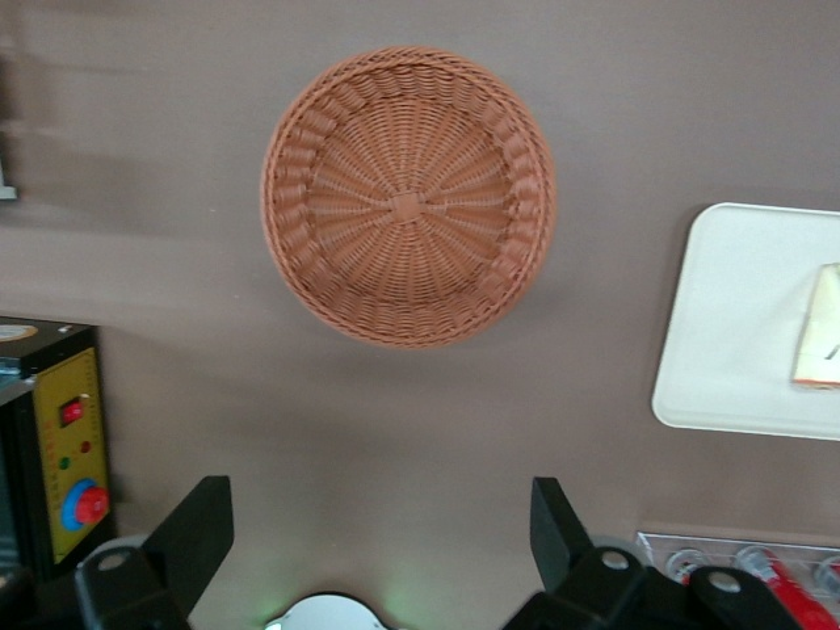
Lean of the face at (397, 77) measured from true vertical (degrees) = 28 deg
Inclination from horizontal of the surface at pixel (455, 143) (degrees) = 3 deg
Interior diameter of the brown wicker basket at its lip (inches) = 10.9 inches
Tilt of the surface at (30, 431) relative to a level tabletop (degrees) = 81 deg
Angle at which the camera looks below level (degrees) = 75 deg
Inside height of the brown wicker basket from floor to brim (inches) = 1.9 inches
